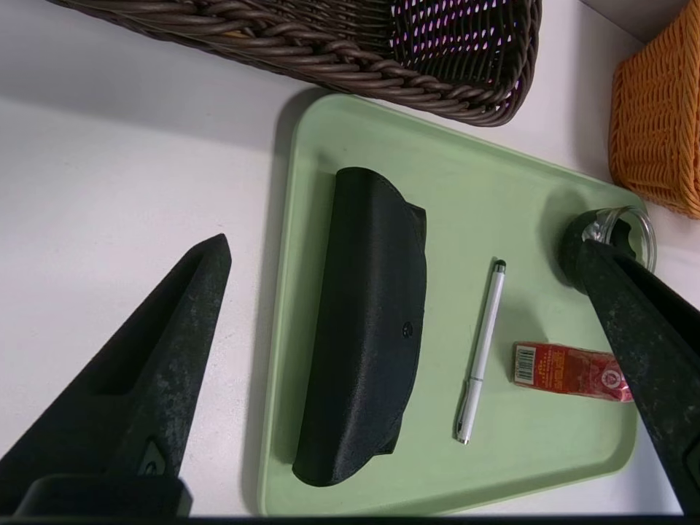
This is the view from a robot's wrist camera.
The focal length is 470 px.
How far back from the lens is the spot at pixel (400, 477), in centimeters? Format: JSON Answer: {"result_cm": 31.4}
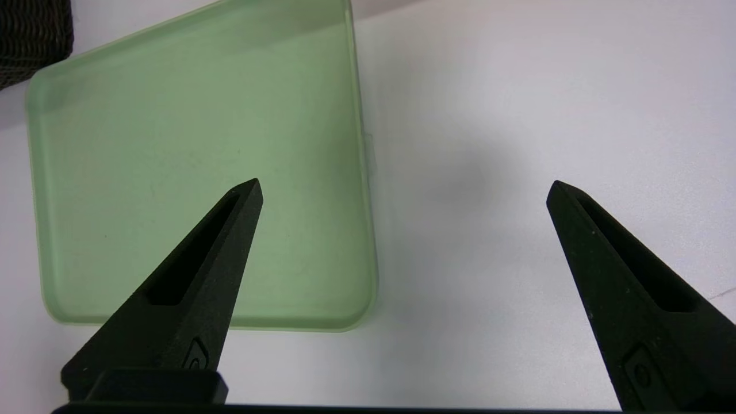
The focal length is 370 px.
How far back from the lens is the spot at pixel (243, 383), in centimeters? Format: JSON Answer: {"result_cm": 31.6}
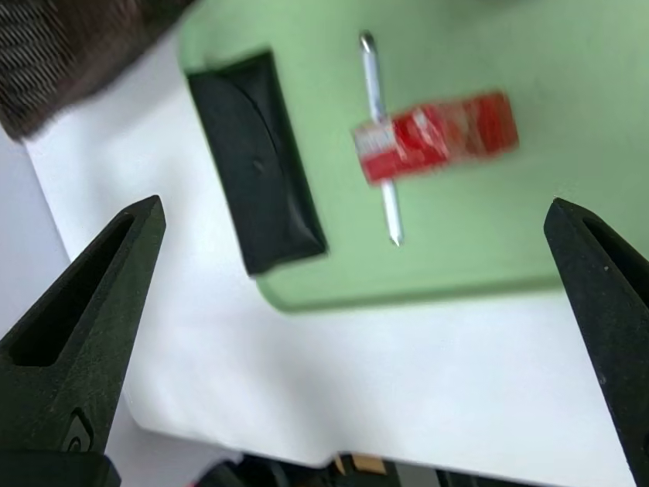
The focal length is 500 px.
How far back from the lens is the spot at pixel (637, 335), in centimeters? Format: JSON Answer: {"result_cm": 8.3}
